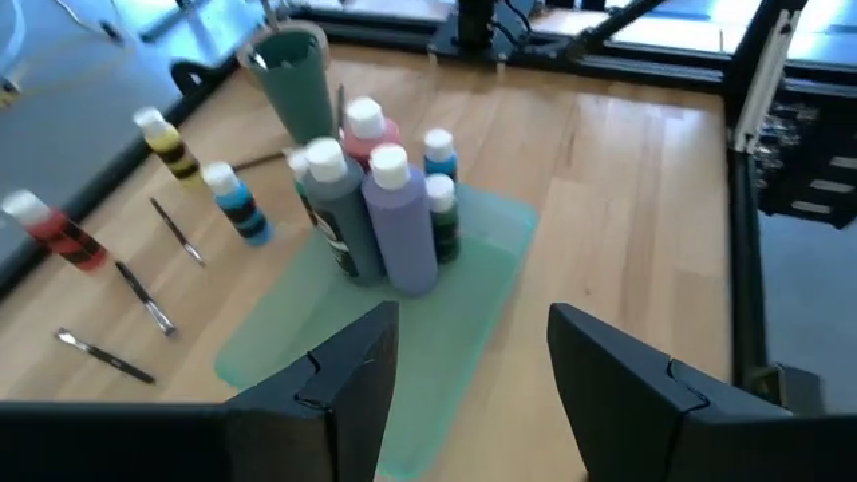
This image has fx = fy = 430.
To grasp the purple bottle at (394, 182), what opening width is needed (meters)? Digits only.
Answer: 0.045
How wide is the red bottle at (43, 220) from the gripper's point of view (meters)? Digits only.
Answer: 0.034
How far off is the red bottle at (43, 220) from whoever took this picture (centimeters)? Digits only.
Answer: 42.4
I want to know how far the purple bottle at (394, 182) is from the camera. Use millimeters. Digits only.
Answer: 317
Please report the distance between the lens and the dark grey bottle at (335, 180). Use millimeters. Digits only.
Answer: 327
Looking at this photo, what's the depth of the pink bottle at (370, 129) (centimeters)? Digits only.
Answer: 35.1
